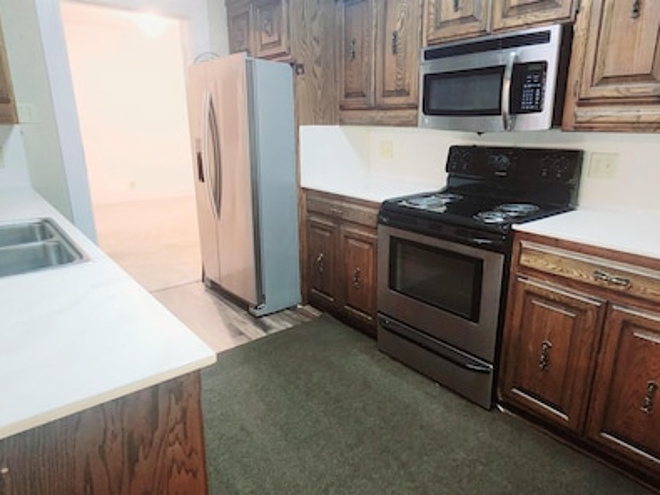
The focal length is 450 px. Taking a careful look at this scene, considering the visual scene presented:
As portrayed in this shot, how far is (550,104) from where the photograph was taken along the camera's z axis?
5.91 feet

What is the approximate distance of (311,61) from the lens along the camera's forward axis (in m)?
2.73

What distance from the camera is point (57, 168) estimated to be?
2.89 meters

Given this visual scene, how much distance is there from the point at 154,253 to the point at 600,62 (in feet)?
13.2

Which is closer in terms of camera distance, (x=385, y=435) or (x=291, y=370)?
(x=385, y=435)

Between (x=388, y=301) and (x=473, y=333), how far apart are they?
525 mm

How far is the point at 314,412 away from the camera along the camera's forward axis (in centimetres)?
204

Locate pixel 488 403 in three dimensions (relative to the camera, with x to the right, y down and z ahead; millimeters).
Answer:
(719, 705, 2010)

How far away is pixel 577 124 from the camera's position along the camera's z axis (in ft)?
5.89

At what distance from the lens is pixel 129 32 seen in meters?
6.42

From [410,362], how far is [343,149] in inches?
60.3

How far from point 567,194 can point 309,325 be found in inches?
65.4

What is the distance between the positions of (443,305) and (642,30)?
1306 mm

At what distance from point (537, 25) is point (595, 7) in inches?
8.3

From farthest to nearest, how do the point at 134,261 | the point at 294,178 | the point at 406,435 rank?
the point at 134,261, the point at 294,178, the point at 406,435

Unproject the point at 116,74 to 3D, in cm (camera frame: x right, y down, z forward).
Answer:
(-303, -246, 645)

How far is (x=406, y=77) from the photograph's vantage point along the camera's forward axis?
7.72 feet

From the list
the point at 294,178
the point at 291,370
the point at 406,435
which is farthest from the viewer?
the point at 294,178

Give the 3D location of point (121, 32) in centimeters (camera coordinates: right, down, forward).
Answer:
(-292, -301, 636)

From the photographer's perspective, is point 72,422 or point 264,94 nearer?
point 72,422

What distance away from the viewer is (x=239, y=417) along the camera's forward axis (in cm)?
202

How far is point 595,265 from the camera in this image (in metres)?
1.58

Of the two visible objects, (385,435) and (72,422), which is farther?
(385,435)
